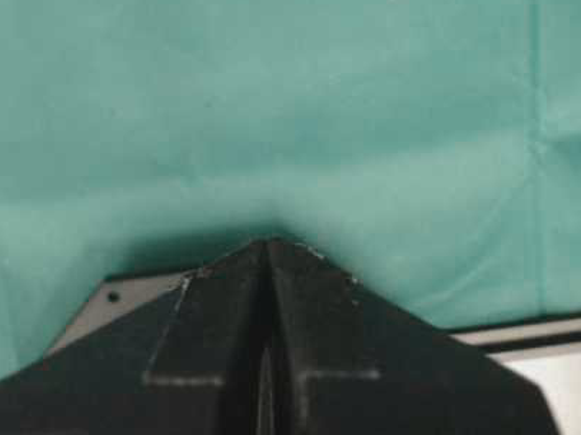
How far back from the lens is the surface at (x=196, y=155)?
The distance between the camera and the surface at (x=196, y=155) comes out to 0.400 metres.
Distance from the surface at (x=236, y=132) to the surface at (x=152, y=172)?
In the real scene, the surface at (x=152, y=172) and the surface at (x=236, y=132) are separated by 0.040 metres, point to point.
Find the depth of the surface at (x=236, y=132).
Measured from the camera, the surface at (x=236, y=132) is 0.398 metres away.
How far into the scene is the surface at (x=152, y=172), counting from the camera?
Along the camera's viewing axis, the surface at (x=152, y=172) is 0.401 metres out.
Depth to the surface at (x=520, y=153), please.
The image puts the surface at (x=520, y=153) at a depth of 0.414 metres.
